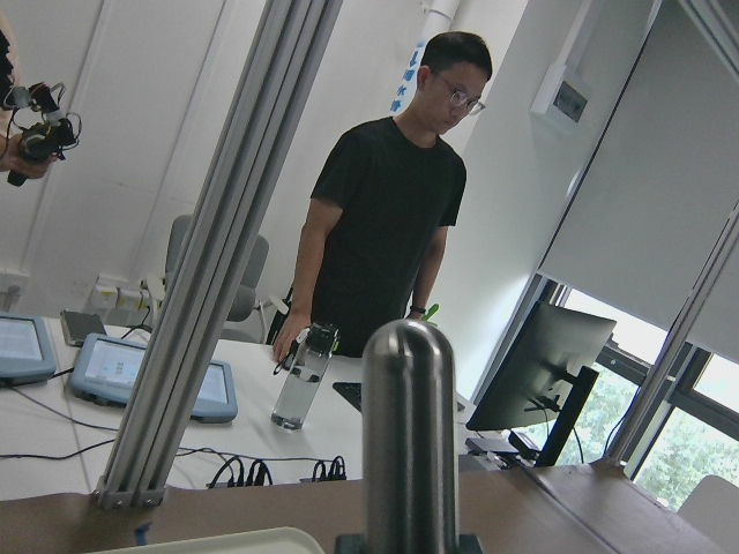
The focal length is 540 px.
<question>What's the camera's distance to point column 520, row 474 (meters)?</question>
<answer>Its depth is about 1.120 meters.</answer>
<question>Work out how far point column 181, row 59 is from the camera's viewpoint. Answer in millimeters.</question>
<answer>2248 millimeters.</answer>
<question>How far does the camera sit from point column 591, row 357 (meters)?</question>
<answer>1.444 meters.</answer>
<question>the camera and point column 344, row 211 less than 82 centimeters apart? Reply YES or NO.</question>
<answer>NO</answer>
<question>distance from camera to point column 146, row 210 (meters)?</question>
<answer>I'd estimate 2.415 meters.</answer>
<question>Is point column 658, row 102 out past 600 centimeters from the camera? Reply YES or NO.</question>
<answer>NO</answer>
